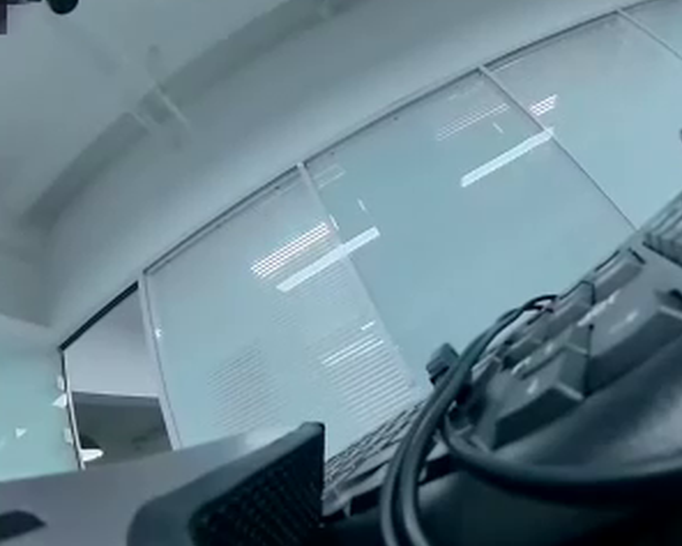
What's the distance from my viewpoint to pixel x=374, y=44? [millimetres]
1450 mm
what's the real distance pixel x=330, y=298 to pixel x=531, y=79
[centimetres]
120.6 cm
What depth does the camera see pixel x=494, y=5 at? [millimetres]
1323 mm
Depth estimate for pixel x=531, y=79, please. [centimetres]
118.3 cm
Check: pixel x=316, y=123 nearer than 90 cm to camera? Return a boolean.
False
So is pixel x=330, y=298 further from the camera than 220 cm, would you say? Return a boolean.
False
